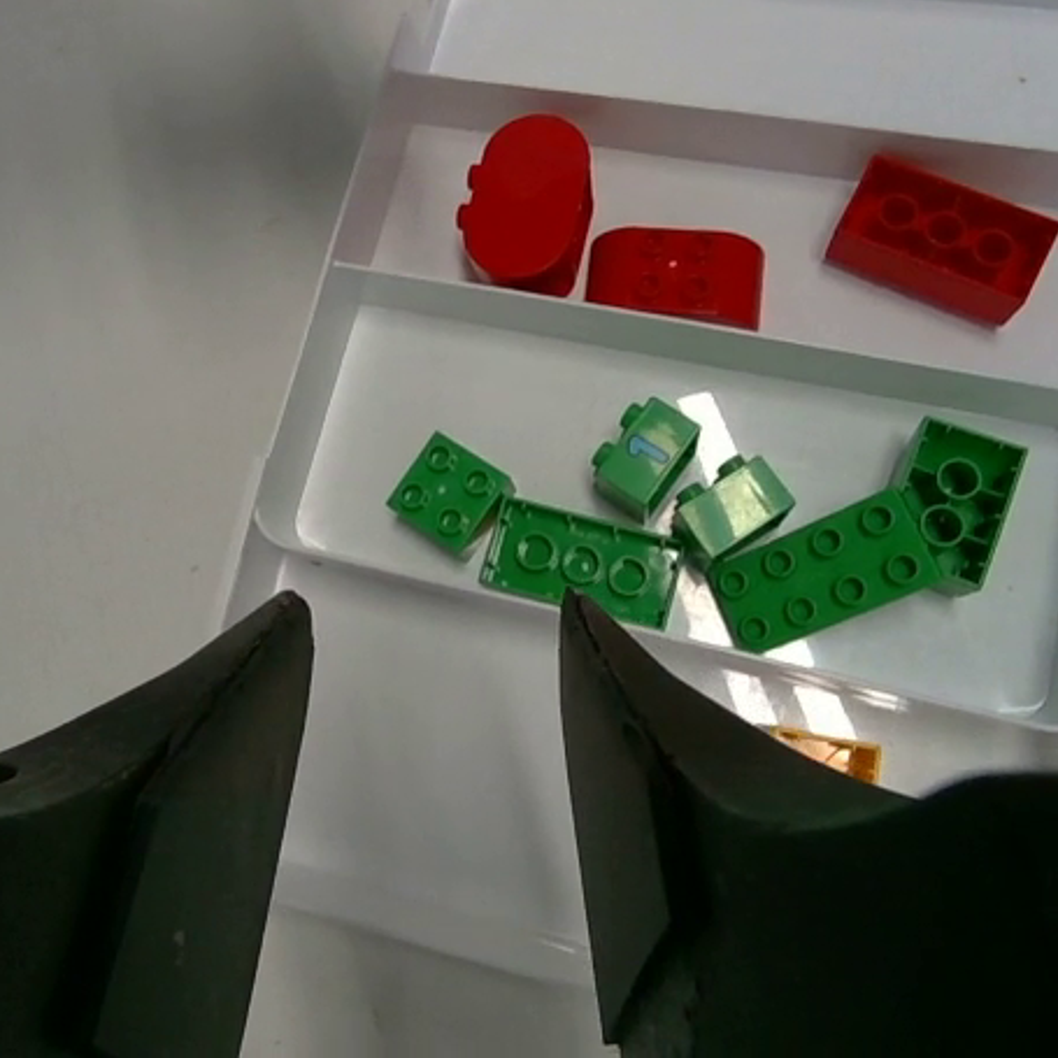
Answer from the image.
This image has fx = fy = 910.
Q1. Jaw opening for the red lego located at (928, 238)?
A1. Around 38 millimeters, I'd say.

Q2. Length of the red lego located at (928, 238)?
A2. I'd say 64 millimeters.

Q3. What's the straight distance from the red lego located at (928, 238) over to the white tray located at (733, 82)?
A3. Around 102 millimeters, point to point.

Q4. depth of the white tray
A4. Its depth is about 347 millimeters.

